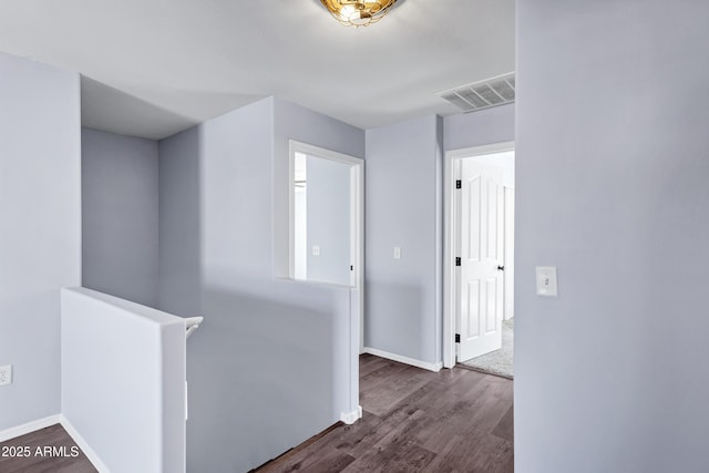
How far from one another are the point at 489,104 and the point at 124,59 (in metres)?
2.69

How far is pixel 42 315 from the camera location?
2.23m

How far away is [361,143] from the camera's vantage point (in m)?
3.72

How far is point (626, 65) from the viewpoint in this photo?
4.12ft

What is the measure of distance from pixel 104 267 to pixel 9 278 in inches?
68.1

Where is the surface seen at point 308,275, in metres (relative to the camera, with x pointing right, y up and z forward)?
(-0.57, -0.48, 4.41)

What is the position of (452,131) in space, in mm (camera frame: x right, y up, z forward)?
(921, 988, 3332)

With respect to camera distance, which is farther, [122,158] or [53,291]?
[122,158]

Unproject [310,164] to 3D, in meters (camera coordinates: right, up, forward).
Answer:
(-0.53, 0.88, 4.34)

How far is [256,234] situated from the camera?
2.99m

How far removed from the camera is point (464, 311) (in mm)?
3441

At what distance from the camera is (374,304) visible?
3709mm

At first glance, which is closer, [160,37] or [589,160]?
[589,160]

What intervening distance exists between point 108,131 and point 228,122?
153cm

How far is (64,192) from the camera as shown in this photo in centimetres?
229

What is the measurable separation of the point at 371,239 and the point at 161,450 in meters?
2.71

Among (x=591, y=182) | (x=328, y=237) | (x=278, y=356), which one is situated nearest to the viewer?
(x=591, y=182)

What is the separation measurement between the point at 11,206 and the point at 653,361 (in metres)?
3.26

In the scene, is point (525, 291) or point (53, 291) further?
point (53, 291)

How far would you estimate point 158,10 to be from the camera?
1728 mm

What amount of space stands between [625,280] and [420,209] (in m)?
2.16

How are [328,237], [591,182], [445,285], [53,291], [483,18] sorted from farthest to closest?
[328,237], [445,285], [53,291], [483,18], [591,182]

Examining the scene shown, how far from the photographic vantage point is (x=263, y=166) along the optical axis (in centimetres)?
295
